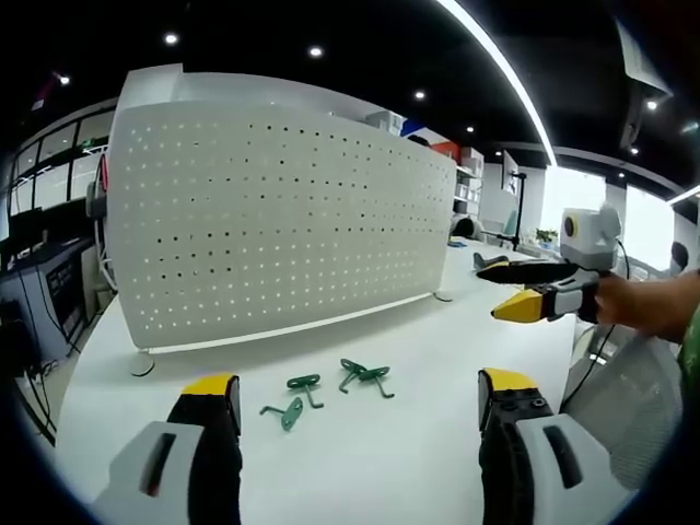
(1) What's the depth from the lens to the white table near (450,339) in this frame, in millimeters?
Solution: 402 mm
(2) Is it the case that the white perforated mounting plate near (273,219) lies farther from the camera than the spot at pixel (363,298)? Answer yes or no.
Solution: no
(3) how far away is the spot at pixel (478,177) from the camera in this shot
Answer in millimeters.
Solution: 4091 mm
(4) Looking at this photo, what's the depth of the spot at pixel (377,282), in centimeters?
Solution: 48.2 cm
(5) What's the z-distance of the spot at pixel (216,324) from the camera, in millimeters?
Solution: 308 mm
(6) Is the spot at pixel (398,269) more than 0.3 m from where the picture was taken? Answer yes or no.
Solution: yes
